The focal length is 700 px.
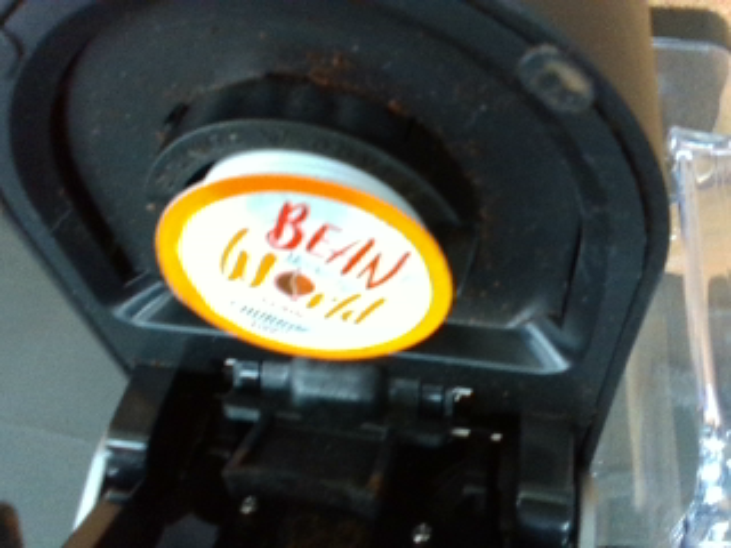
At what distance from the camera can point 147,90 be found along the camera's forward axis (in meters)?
0.114

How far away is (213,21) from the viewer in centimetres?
10.1

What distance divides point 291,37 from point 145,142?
0.128 feet

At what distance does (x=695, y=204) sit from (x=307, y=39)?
166 millimetres

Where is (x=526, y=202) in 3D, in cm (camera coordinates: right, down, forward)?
(2.5, -1.2, 11.8)

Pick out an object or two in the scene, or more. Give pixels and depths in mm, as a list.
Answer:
- coffee pod (302, 259): 115 mm

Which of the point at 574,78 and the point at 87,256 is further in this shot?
the point at 87,256

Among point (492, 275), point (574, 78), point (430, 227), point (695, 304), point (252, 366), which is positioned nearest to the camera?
point (574, 78)

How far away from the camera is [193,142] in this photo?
0.359 ft

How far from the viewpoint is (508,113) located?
4.08 inches

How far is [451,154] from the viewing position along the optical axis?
0.113 meters

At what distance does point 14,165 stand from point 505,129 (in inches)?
3.31

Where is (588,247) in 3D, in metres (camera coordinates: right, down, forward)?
(0.035, -0.004, 0.117)

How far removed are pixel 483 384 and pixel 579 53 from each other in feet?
0.280

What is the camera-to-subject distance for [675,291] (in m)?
0.213

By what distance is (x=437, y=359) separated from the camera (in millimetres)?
148

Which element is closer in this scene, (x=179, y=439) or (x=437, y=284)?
(x=437, y=284)

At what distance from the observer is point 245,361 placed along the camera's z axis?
6.47 inches
